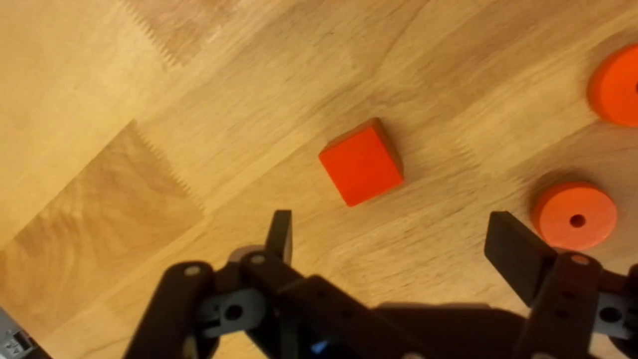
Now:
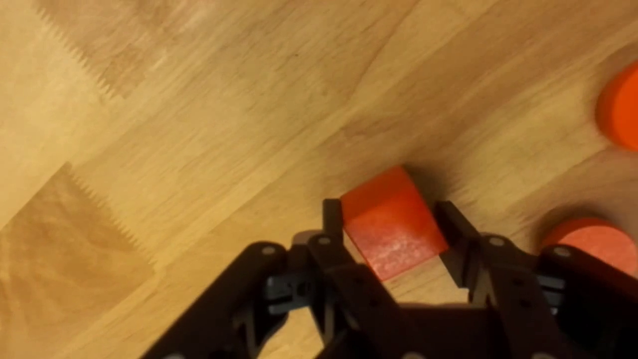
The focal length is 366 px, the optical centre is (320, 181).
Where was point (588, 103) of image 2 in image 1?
[582, 82]
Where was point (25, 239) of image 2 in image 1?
[96, 184]
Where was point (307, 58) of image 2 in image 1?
[341, 36]
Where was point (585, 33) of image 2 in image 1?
[583, 20]
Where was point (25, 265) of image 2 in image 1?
[95, 206]
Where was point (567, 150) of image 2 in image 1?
[561, 122]
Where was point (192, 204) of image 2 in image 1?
[237, 159]
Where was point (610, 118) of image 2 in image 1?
[598, 95]
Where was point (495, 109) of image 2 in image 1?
[500, 85]
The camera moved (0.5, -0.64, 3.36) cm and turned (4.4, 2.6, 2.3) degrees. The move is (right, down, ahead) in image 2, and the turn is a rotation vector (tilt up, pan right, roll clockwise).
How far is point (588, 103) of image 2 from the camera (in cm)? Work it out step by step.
In image 1: (582, 82)
Lens distortion: small
Corrected for the turn = (582, 82) rotated by (-4.4, -2.6, -2.3) degrees = (550, 105)
Shift in x = 550 - 588 = -38 px
Pixels from centre = 550 - 320 = 230 px
Depth = (focal length * move right - pixels from centre * move ahead) / shift = (366 * 0.5 - 230 * 3.36) / (-38) = (183 - 772.8) / (-38) = -589.8 / (-38) = 15.5 cm
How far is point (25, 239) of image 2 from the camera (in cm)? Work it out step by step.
In image 1: (96, 184)
Lens distortion: small
Corrected for the turn = (96, 184) rotated by (-4.4, -2.6, -2.3) degrees = (72, 222)
Shift in x = 72 - 25 = 47 px
Pixels from centre = 72 - 320 = -248 px
Depth = (focal length * move right - pixels from centre * move ahead) / shift = (366 * 0.5 - (-248) * 3.36) / 47 = (183 - (-833.28)) / 47 = 1016.28 / 47 = 21.6 cm
